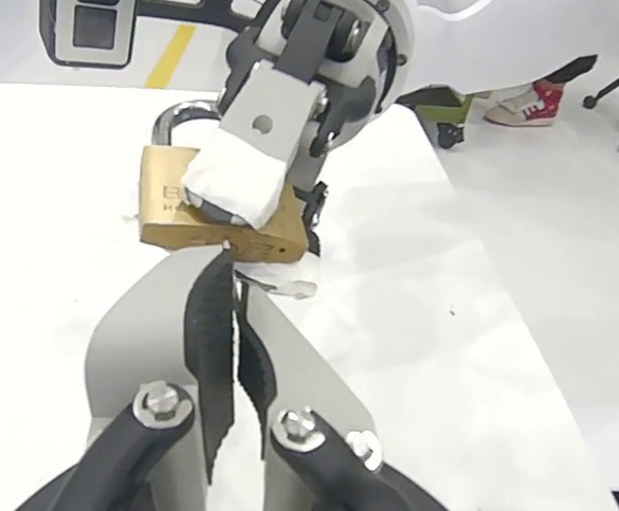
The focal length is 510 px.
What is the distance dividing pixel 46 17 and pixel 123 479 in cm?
18.9

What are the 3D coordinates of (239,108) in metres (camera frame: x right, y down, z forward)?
(-0.018, -0.038, 0.134)

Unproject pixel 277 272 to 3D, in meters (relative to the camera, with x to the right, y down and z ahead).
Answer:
(-0.009, 0.005, 0.143)

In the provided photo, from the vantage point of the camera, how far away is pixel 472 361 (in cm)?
35.4

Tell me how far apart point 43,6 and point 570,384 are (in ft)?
4.29

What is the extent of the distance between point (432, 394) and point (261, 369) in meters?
0.25

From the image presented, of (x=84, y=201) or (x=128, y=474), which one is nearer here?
(x=128, y=474)

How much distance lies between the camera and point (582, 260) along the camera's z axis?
1605 mm

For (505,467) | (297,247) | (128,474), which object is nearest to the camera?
(128,474)

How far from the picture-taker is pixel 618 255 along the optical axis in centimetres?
165.5

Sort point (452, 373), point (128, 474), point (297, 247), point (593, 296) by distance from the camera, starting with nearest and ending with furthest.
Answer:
point (128, 474)
point (297, 247)
point (452, 373)
point (593, 296)

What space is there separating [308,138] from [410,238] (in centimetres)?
31.6

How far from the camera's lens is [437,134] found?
209.7cm

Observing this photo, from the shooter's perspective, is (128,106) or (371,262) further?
(128,106)

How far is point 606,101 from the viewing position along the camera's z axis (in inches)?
106.55

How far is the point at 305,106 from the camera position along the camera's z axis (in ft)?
0.46

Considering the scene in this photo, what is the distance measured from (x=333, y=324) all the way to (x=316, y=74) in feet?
0.75

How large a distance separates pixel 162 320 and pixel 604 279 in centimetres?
169.4

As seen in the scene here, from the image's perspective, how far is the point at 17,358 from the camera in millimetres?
297

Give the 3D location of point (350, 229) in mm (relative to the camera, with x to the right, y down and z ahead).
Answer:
(35, -23, 457)

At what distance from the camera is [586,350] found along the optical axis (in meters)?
1.31

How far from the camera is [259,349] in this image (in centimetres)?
10.7

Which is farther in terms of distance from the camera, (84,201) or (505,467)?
(84,201)
